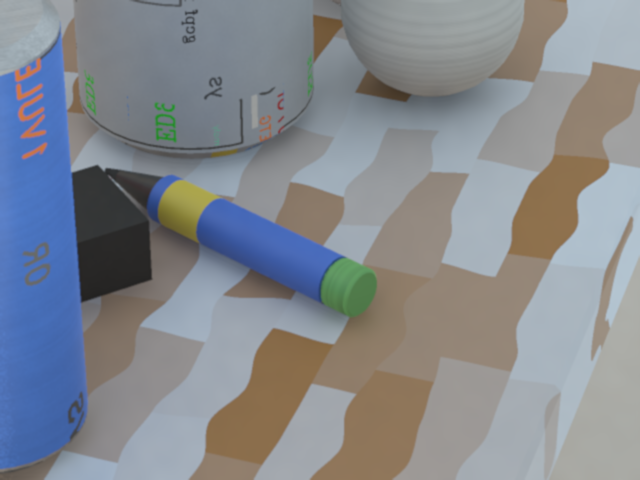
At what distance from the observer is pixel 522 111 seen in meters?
0.889

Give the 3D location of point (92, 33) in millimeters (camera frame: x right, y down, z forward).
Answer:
(-73, -66, 851)

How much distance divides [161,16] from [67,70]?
92mm

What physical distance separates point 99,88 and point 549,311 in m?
0.170

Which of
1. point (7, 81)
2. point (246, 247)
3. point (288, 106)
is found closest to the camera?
point (7, 81)

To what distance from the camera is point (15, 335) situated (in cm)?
70.6

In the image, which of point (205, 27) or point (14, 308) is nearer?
point (14, 308)

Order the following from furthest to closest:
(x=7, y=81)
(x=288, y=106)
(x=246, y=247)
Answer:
(x=288, y=106), (x=246, y=247), (x=7, y=81)

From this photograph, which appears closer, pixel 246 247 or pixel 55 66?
pixel 55 66

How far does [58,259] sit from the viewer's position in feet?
2.313

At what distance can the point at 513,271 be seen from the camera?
81.3cm

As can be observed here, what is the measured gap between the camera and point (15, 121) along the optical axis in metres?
0.670

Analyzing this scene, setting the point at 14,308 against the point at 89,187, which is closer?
the point at 14,308

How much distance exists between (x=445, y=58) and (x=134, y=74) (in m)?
0.102

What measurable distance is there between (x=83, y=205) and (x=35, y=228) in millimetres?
113

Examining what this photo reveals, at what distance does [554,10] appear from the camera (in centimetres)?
94.5

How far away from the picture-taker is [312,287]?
79.2 cm

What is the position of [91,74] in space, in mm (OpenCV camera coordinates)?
(-74, -54, 862)

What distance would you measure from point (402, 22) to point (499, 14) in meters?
0.033

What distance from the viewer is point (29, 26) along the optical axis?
67.1cm

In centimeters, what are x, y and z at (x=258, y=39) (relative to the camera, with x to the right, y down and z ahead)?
(-2.0, -6.4, 84.2)

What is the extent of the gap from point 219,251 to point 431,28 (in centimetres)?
10.7

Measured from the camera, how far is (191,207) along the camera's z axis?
2.684 ft
